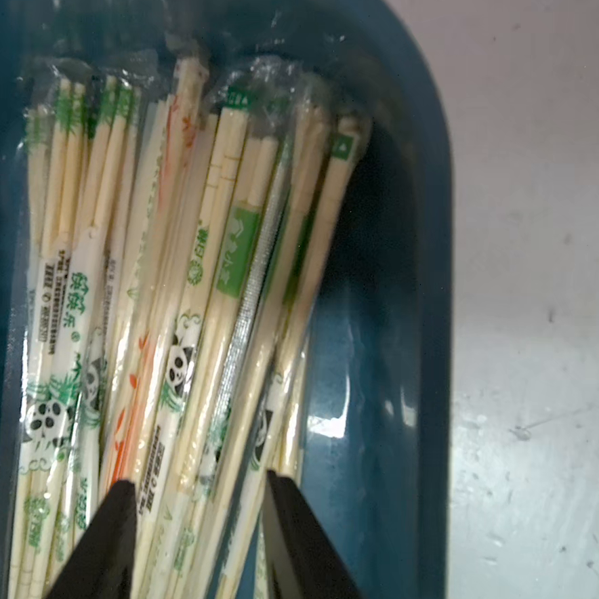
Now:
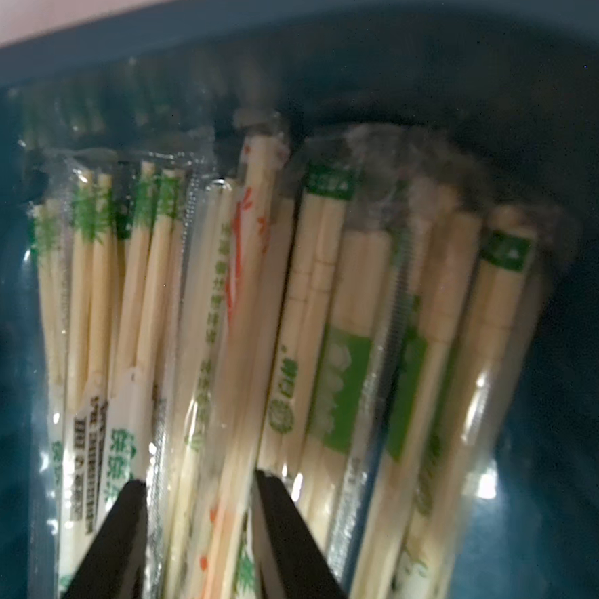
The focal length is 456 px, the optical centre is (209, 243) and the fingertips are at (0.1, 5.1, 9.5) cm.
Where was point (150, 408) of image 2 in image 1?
[102, 262]
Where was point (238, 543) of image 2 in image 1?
[160, 370]
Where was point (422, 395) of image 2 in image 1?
[286, 251]
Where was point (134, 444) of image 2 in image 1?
[87, 285]
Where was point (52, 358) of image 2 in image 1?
[34, 224]
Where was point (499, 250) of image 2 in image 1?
[335, 145]
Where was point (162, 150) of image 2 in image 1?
[121, 66]
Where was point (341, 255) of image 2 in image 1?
[243, 154]
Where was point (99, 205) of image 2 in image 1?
[74, 106]
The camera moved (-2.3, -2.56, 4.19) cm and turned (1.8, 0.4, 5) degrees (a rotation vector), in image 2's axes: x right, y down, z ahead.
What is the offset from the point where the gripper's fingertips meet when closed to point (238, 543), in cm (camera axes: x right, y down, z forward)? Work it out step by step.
Match in image 1: (160, 370)
Lens distortion: small
Without the rotation = (160, 370) rotated by (-1.8, -0.4, -5) degrees = (168, 390)
Disparity in y = 390 - 543 = -153 px
Pixels from centre = 390 - 243 = 147 px
Depth = (focal length * move down - pixels from centre * move ahead) / disparity = (456 * (-2.56) - 147 * 4.19) / (-153) = (-1167.36 - 615.93) / (-153) = -1783.29 / (-153) = 11.7 cm
Right of the camera ~ 0.8 cm
Down from the camera ~ 7.2 cm
Offset = (right, down, depth) - fingertips = (0.8, 7.2, 11.7) - (0.1, 5.1, 9.5) = (0.7, 2.1, 2.2) cm
Between the fingers? no
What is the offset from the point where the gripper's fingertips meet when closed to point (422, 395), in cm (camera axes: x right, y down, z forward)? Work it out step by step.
Match in image 1: (286, 251)
Lens distortion: small
Without the rotation = (286, 251) rotated by (-1.8, -0.4, -5) degrees = (284, 259)
Disparity in x = 284 - 422 = -138 px
Pixels from centre = 284 - 209 = 75 px
Depth = (focal length * move right - pixels from centre * move ahead) / disparity = (456 * (-2.3) - 75 * 4.19) / (-138) = (-1048.8 - 314.25) / (-138) = -1363.05 / (-138) = 9.9 cm
Right of the camera ~ 4.6 cm
Down from the camera ~ 3.1 cm
Offset = (right, down, depth) - fingertips = (4.6, 3.1, 9.9) - (0.1, 5.1, 9.5) = (4.5, -2.0, 0.4) cm
Between the fingers? maybe
